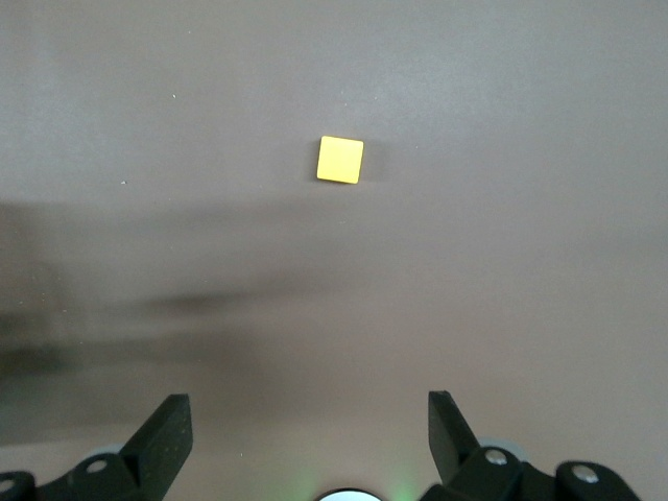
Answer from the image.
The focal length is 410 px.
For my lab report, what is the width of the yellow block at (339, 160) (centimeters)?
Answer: 5.2 centimeters
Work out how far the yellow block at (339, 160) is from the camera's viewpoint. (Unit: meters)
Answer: 0.491 meters
